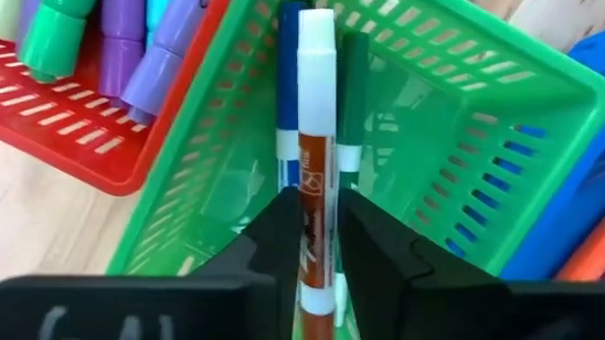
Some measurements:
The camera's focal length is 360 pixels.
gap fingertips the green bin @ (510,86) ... 7.9 cm
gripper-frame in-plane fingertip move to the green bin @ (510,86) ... right 6.6 cm; up 3.2 cm
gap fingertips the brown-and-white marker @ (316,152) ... 2.3 cm
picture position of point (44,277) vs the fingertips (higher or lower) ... lower
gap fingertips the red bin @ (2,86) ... 12.0 cm
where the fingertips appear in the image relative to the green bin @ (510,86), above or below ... below
